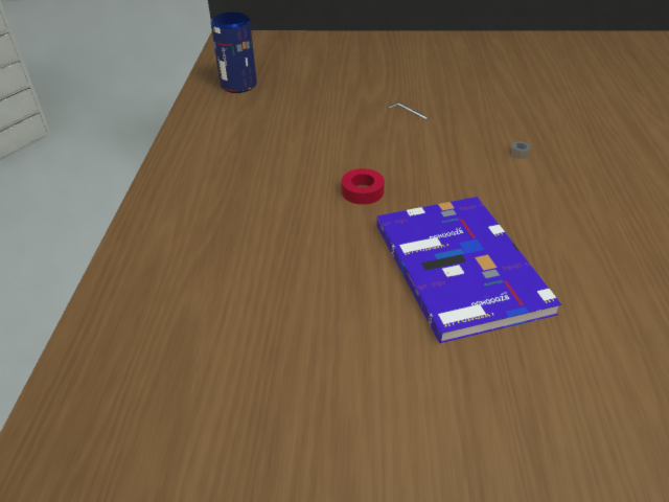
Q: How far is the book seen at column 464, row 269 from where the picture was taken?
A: approximately 27.0 inches
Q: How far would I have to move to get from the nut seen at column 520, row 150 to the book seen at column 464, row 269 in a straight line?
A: approximately 11.2 inches
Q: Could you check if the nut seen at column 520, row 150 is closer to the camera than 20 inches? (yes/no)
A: no
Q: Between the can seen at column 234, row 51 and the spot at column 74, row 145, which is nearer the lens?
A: the can seen at column 234, row 51
